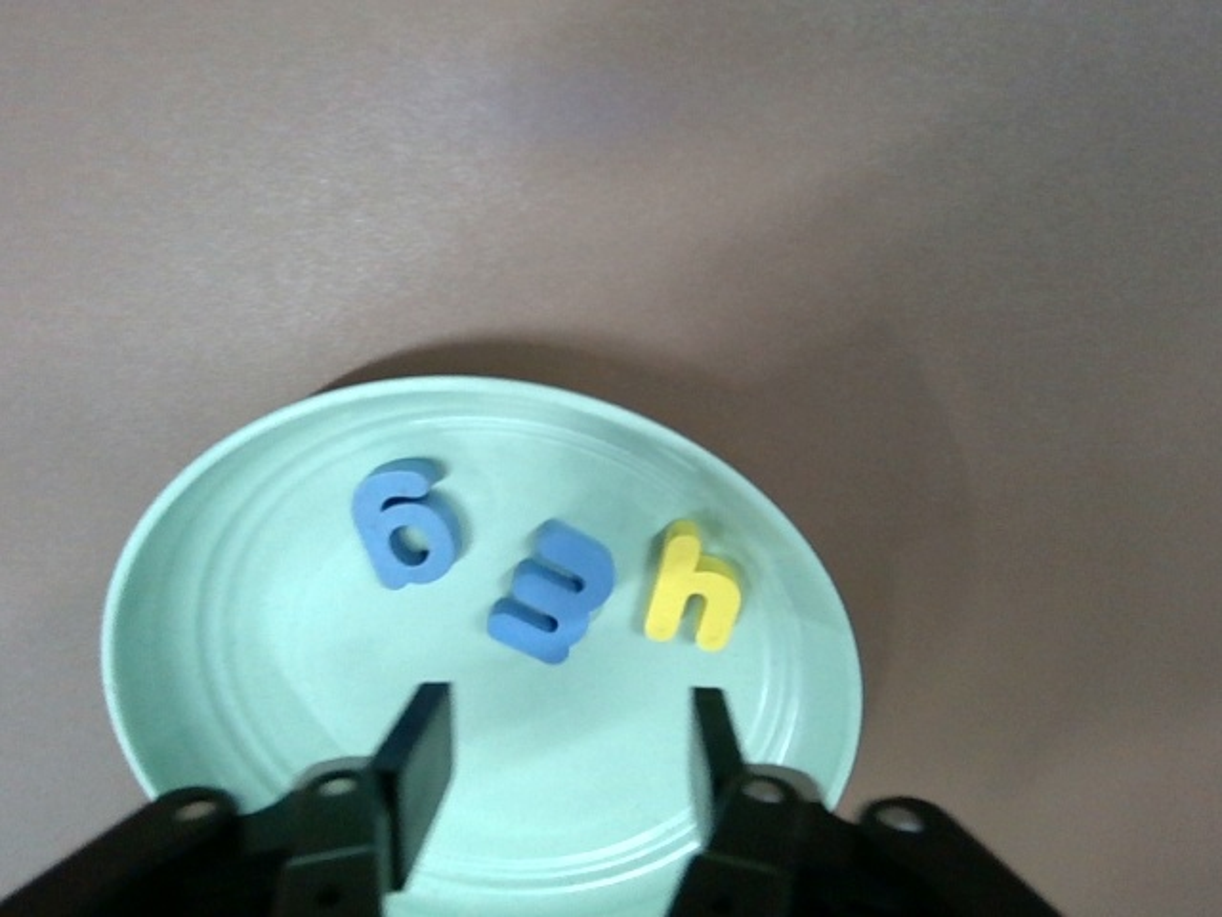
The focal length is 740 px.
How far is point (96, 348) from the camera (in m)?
0.185
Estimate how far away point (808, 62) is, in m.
0.157
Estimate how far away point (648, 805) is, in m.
0.236
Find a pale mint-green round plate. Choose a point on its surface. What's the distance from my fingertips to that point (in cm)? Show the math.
Where the fingertips would meet: pixel (570, 746), depth ≈ 16.4 cm
Pale mint-green round plate: pixel (260, 658), depth ≈ 21.6 cm
Forward = object depth − fingertip depth = 21.6 − 16.4 = 5.2 cm
Right of the fingertips ≈ -9.4 cm
Down from the fingertips ≈ -0.6 cm
Distance = √(forward² + right² + down²) = √(5.2² + (-9.4)² + (-0.6)²) = 10.8 cm
